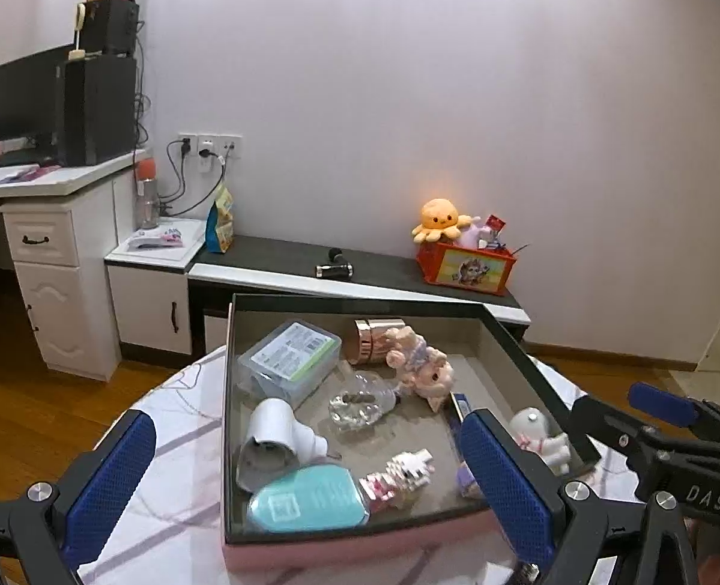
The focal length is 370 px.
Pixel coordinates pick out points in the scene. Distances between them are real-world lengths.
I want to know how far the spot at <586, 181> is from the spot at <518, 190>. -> 0.37 meters
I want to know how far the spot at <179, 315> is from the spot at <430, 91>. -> 1.19 meters
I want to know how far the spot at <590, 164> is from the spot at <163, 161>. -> 1.79 meters
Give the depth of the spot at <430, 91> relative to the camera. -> 1.20 meters
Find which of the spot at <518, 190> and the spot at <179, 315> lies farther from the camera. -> the spot at <518, 190>
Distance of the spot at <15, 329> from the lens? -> 1.11 meters
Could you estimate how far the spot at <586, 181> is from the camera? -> 1.39 meters
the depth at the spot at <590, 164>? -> 1.35 meters
